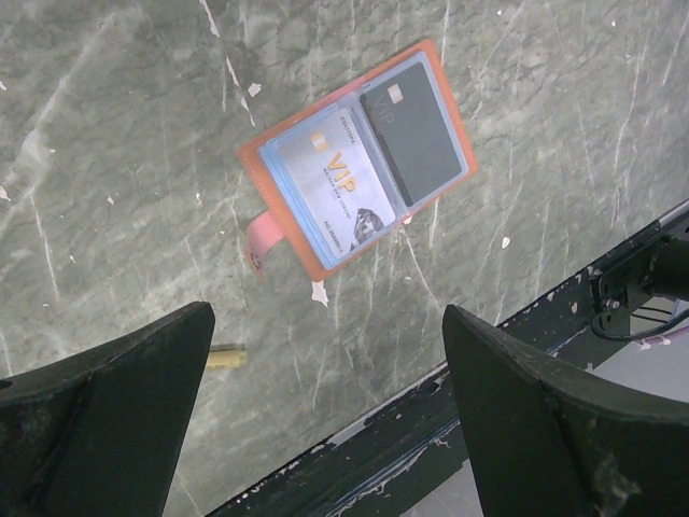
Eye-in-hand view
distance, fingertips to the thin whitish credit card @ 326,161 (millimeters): 150
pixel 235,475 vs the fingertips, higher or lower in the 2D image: lower
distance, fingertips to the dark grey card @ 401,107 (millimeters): 193
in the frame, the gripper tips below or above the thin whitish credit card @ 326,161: below
